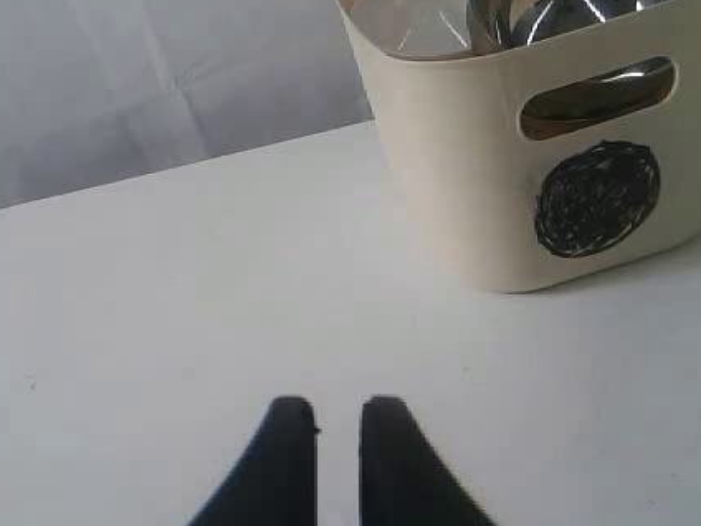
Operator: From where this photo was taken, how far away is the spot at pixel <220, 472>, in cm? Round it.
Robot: 9
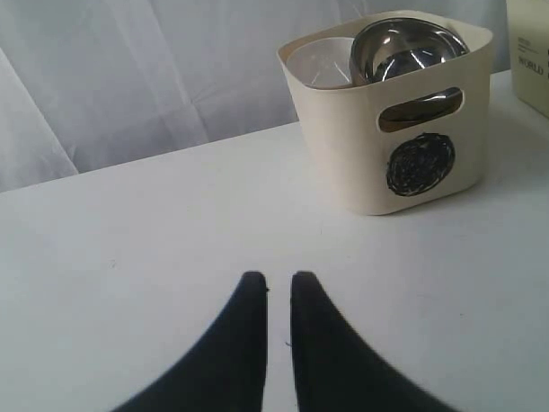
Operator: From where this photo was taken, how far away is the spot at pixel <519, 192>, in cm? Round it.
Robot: 43
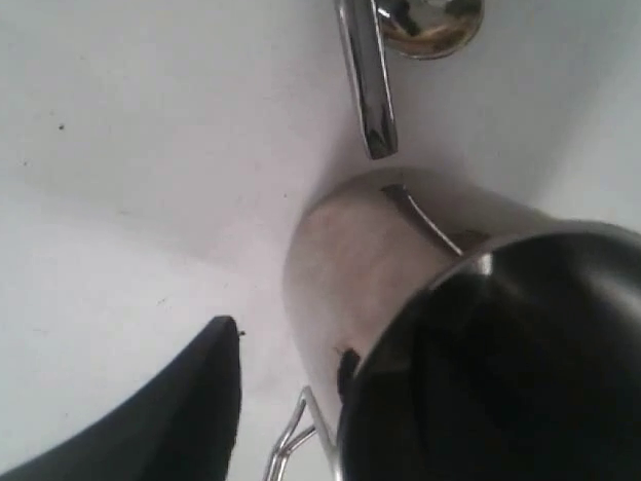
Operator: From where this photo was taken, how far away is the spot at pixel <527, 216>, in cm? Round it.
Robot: 17
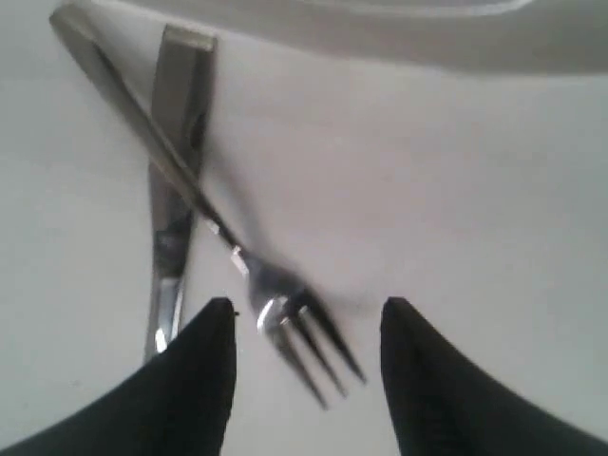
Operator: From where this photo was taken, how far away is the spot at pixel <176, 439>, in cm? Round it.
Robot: 7
